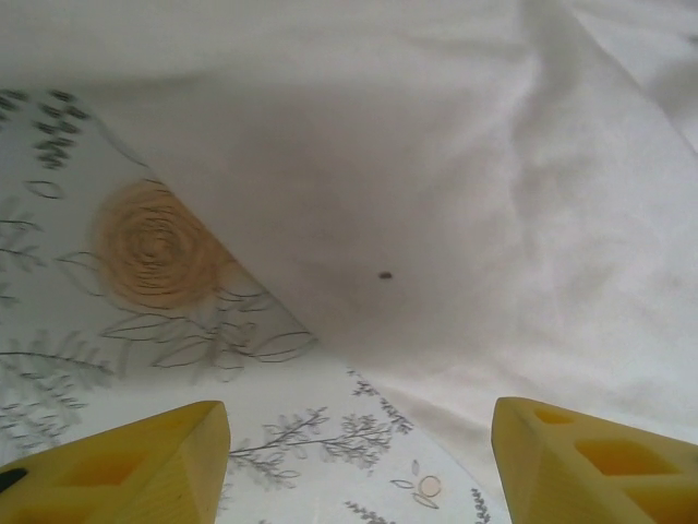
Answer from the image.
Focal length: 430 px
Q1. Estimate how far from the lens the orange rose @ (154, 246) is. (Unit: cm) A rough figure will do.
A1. It's roughly 13 cm from the lens.

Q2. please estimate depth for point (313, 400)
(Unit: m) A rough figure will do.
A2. 0.13 m, roughly.

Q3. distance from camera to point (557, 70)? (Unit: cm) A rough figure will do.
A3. I'd estimate 15 cm.

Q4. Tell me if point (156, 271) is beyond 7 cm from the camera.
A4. yes

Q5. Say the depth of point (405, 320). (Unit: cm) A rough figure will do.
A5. About 14 cm from the camera.

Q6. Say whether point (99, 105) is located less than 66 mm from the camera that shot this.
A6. no

